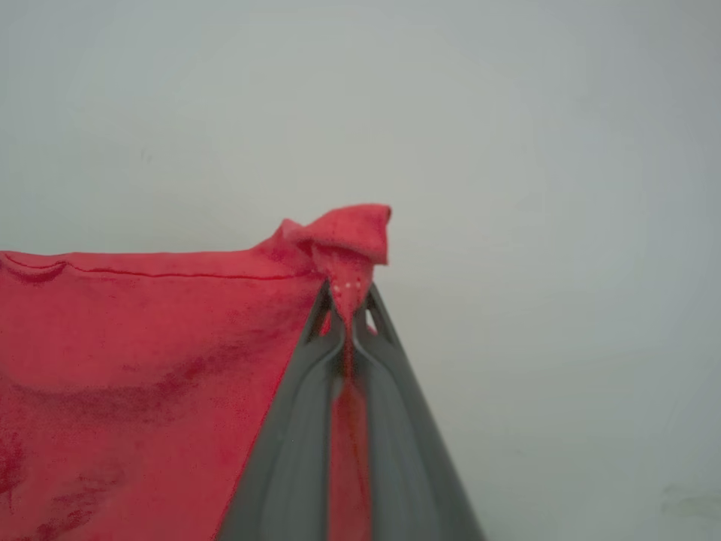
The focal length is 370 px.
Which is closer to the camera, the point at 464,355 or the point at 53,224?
the point at 464,355

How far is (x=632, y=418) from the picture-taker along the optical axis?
1.207 ft

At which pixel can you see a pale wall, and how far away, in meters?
(578, 188), 0.310 meters

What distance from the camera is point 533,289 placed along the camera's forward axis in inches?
13.92

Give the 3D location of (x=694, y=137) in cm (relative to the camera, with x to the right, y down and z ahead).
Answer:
(25.7, -10.2, 28.2)

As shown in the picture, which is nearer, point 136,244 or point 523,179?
point 523,179

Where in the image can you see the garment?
[89,361]

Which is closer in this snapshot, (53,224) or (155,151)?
(155,151)

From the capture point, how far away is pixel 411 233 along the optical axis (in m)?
0.372

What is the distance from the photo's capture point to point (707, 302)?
309 mm

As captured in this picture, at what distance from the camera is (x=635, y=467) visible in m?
0.385

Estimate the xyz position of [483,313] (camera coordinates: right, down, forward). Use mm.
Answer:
(124, 43, 380)

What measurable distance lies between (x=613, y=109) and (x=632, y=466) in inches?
14.02

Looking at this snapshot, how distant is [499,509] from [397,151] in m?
0.453

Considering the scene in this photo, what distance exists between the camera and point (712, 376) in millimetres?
328

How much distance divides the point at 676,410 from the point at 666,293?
0.124m

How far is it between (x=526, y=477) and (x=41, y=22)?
81.7 cm

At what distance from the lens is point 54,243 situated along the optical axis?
0.565 m

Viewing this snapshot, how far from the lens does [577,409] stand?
384 mm
